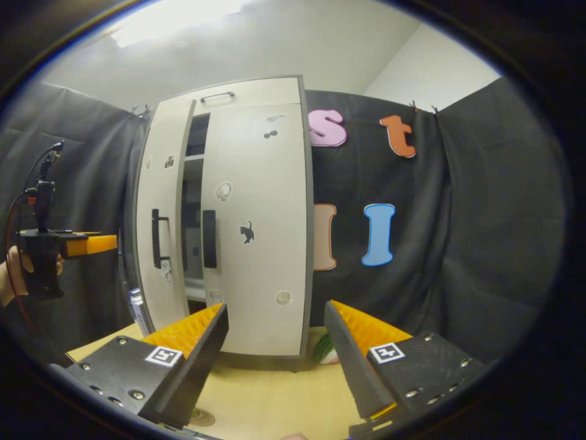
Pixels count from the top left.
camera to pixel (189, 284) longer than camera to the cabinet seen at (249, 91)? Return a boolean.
true
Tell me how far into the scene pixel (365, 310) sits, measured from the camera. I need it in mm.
approx. 910 mm
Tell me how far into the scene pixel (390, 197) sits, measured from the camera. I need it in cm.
approx. 87.1 cm
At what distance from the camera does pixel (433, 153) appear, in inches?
approx. 33.1 in
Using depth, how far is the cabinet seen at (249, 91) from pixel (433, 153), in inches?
approx. 39.3 in
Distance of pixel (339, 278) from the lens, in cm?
approx. 90.1 cm
